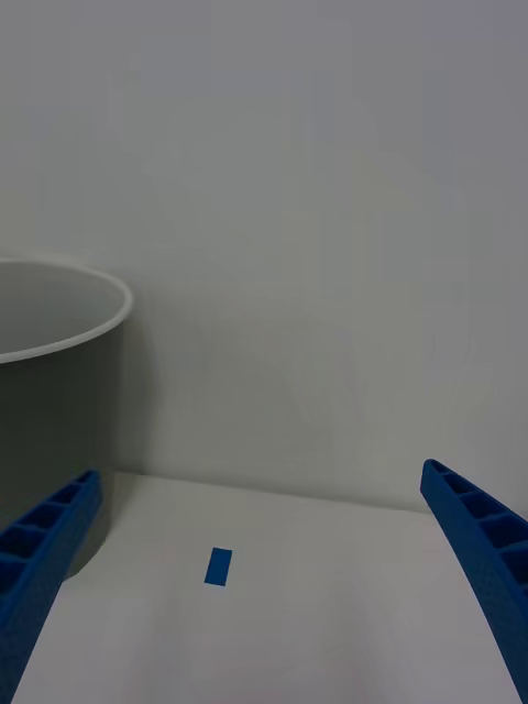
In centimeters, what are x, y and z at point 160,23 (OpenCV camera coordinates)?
(-7.1, -23.8, 30.6)

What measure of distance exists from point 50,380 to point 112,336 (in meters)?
0.058

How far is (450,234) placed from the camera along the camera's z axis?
1.137 feet

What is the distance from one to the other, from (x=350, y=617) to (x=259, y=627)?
0.261ft

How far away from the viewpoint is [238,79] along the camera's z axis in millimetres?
315

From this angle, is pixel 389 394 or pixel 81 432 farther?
pixel 389 394

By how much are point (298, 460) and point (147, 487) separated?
167 millimetres

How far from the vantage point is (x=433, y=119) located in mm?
314

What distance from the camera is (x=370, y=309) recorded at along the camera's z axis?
0.379 meters

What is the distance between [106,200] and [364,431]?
0.321 metres

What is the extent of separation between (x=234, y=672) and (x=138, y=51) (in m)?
0.465

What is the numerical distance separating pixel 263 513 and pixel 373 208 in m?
0.318

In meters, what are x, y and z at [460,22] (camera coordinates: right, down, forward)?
(0.136, -0.226, 0.290)

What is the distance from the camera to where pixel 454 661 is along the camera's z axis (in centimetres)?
34.2

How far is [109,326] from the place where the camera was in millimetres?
294

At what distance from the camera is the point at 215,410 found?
443 millimetres

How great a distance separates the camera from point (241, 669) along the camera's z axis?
0.319m

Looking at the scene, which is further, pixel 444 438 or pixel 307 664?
pixel 444 438

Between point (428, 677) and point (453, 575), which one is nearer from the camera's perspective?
point (428, 677)

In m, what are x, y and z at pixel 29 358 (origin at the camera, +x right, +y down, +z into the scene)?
(-0.130, 0.002, 0.243)

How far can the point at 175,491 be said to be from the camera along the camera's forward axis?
473 millimetres
